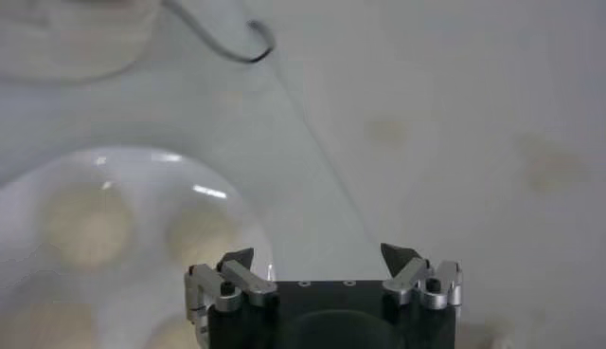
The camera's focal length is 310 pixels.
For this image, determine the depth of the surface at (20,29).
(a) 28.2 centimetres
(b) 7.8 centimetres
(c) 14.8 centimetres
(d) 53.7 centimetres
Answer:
a
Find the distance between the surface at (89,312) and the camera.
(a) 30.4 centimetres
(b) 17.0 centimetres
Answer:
a
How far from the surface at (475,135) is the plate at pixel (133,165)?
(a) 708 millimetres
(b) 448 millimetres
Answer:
b
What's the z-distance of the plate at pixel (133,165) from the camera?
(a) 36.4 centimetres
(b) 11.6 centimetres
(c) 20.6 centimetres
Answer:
a
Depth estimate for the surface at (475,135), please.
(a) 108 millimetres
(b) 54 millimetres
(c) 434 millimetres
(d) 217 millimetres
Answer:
c
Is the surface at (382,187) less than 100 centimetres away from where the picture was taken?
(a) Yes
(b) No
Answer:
a
